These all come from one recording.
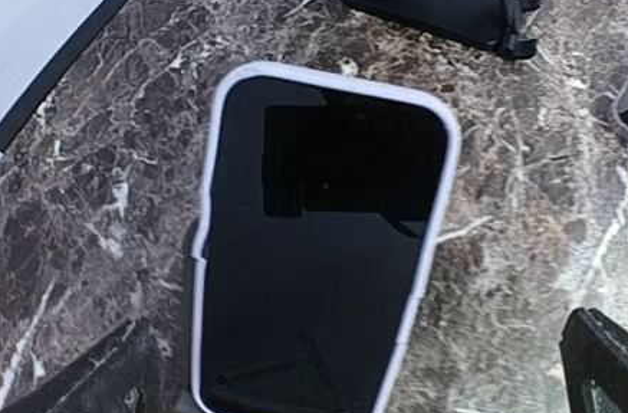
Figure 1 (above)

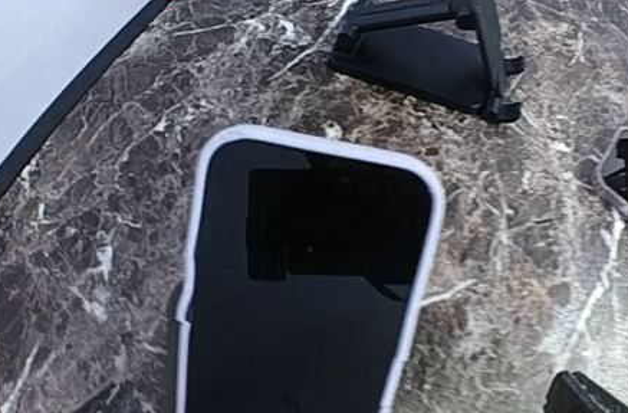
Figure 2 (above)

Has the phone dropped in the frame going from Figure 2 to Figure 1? No.
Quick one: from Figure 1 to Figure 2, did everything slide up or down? Down.
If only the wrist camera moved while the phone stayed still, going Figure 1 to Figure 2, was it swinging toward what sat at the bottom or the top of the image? The top.
